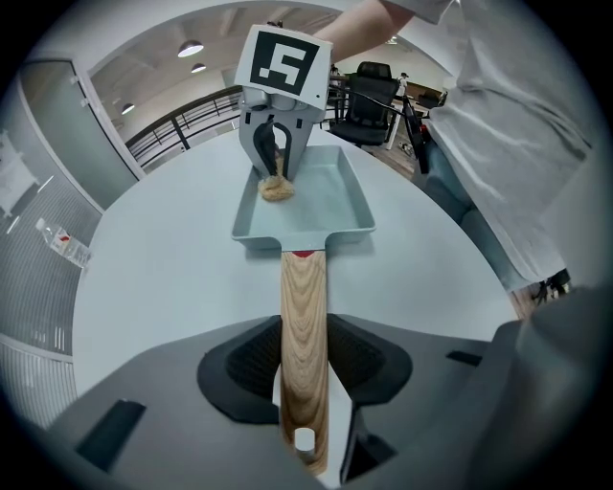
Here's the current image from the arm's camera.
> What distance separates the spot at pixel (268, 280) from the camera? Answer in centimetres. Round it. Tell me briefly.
Looks like 15 cm.
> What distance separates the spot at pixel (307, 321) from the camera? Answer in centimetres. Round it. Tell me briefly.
Looks like 10 cm.
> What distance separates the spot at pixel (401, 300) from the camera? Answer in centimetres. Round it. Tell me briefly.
Looks like 13 cm.
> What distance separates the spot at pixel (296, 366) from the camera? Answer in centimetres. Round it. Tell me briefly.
Looks like 8 cm.
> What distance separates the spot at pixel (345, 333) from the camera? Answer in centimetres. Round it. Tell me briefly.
Looks like 7 cm.
